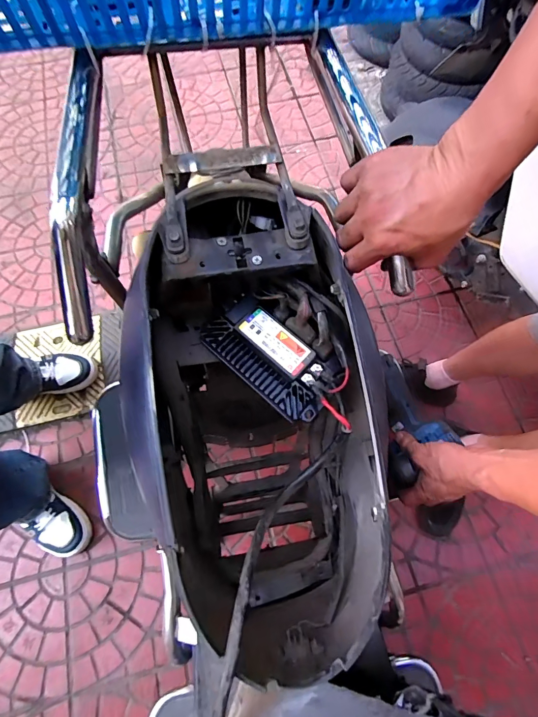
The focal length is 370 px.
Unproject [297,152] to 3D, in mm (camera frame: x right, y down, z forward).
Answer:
(106, -773, 1387)

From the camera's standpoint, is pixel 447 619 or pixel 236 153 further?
pixel 447 619

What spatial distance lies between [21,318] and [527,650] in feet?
5.265

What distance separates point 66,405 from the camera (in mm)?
1029

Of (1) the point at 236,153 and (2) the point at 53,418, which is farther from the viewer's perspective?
(2) the point at 53,418

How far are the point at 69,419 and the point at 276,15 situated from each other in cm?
99.9

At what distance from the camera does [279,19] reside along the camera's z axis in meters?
0.372

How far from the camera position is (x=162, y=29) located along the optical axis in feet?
1.182

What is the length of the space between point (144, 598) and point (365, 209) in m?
0.963

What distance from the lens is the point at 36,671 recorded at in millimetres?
812

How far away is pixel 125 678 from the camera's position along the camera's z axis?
0.816 metres

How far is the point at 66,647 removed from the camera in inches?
32.75

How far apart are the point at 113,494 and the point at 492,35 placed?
1252 mm

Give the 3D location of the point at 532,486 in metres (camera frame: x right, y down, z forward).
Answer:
(0.246, 0.119, 0.345)

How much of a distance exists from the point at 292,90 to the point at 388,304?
1.026 m

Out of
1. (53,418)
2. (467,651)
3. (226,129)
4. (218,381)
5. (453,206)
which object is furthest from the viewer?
(226,129)

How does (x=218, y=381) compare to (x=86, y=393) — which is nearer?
(x=218, y=381)

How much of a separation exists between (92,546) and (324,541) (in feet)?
2.235

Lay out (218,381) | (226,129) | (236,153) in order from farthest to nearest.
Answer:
(226,129) > (218,381) > (236,153)

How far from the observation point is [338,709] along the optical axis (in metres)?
0.373

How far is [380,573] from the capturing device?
368 mm

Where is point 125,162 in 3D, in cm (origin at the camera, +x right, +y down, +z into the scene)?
(-53.8, -73.4, 138.5)

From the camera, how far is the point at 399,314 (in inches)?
45.97
